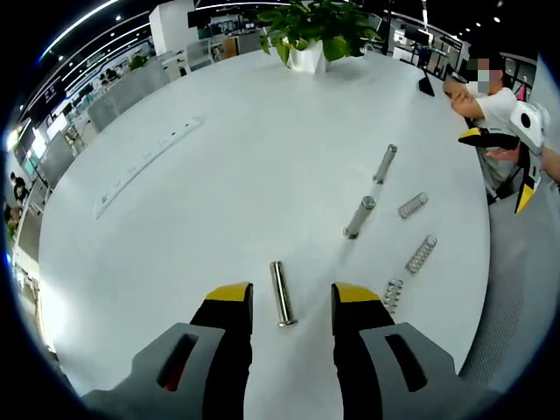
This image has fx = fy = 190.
[request] If you measured straight from the point at (343, 227) to the point at (431, 300) with a ruler, what would you get in inches?
[reply] 5.5 inches
[request] depth from camera for the point at (280, 293)
Answer in inches.
[reply] 6.0 inches
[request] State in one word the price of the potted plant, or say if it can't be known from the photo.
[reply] Unknown
[request] I'm trying to tell which is farther from the camera, the point at (218, 88) or the point at (409, 247).
[reply] the point at (218, 88)
[request] If you stretched a string from the point at (280, 293) straight to the point at (269, 258), how long would it be in inches?
[reply] 1.5 inches
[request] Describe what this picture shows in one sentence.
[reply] A gripper with yellow-tipped fingers is over a white table holding metal pins, springs, a white strip and a potted plant, with a person and another gripper at the right and an office in the background.
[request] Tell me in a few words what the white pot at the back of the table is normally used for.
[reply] Holding a plant
